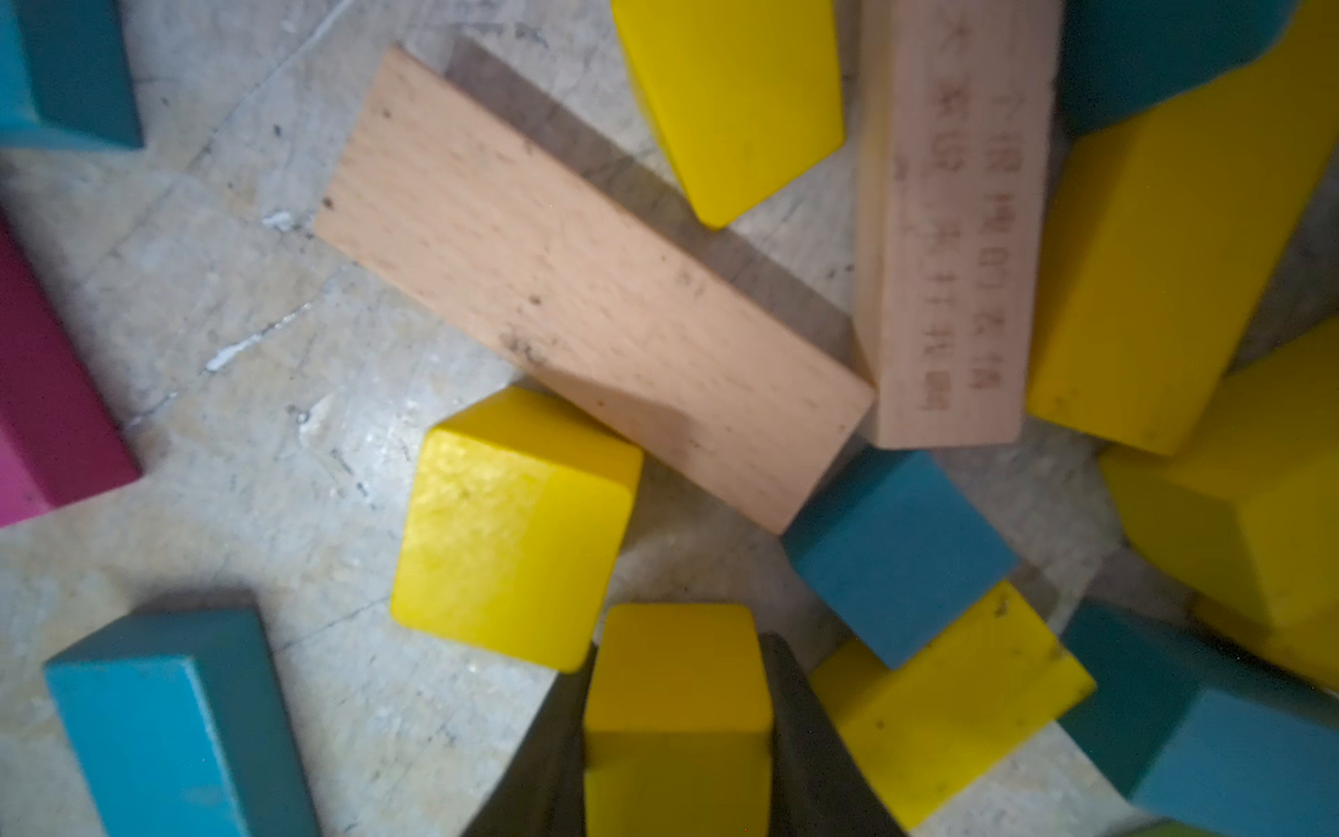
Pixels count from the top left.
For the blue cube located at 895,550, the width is 29mm.
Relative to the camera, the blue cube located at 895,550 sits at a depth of 83mm.
